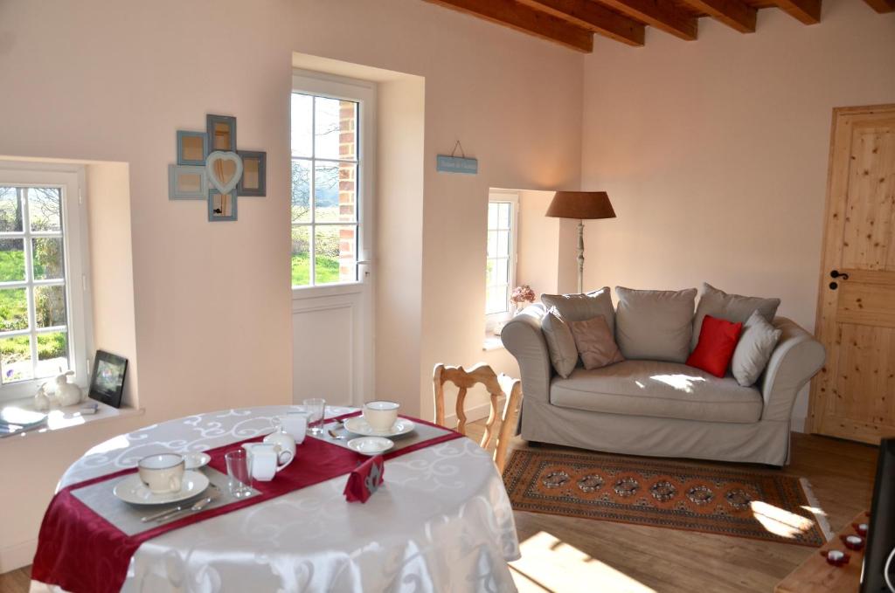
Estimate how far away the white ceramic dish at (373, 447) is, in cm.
229.1
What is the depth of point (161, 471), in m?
1.90
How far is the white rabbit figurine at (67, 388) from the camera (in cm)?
340.8
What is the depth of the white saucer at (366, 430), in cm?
244.7
